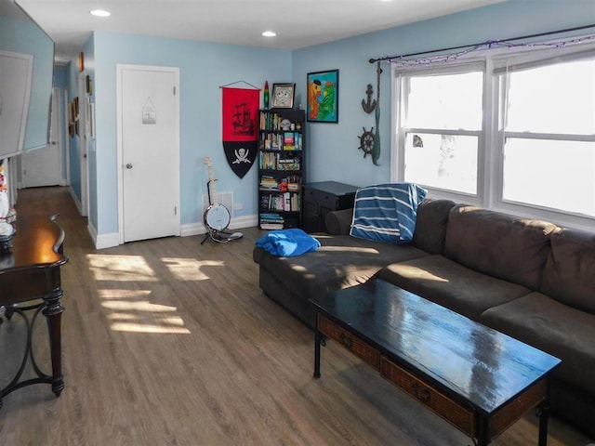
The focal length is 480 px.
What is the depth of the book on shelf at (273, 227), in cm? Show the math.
Opposite edges: (260, 226), (283, 227)
Real size: about 30.3 cm
Size in pixels = sqrt((283 - 260)^2 + (227 - 226)^2) = 23 px
Distance = focal length * real size / size in pixels = 480 * 30.3 / 23 = 632.3 cm
